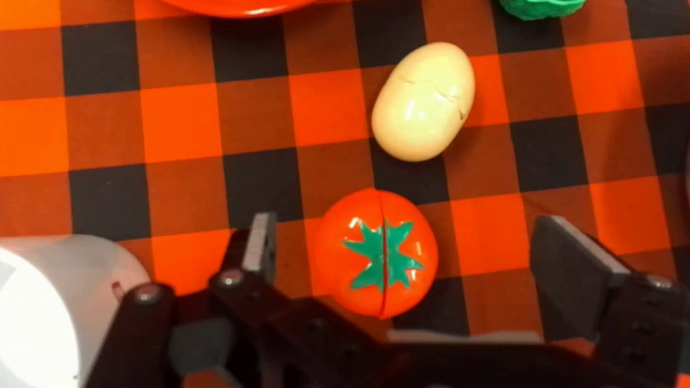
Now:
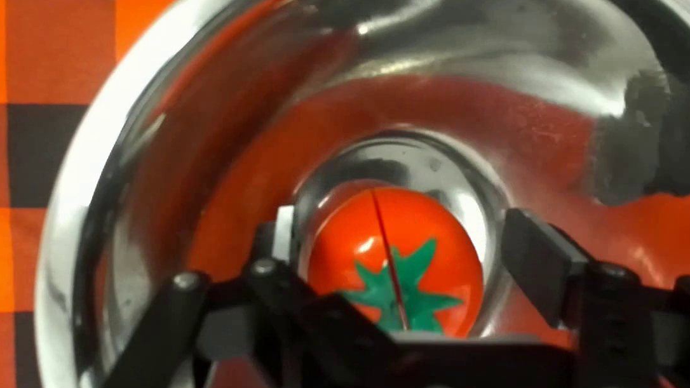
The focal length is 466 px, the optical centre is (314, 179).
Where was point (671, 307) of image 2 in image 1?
on the gripper
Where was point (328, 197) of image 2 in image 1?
out of view
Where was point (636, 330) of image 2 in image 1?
on the gripper
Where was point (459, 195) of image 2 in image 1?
out of view
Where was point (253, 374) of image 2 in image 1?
on the gripper
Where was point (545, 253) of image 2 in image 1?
on the gripper
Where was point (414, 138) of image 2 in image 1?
out of view
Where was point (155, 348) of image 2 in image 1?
on the gripper
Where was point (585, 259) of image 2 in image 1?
on the gripper
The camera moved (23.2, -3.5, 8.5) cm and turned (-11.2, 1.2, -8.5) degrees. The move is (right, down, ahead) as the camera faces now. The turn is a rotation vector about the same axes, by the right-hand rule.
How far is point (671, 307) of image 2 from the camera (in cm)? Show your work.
In image 1: it moves with the camera, so can't triangulate
Estimated depth ≈ 10.9 cm
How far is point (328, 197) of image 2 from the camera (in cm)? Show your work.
In image 1: out of view, so can't triangulate
Estimated depth ≈ 17.9 cm
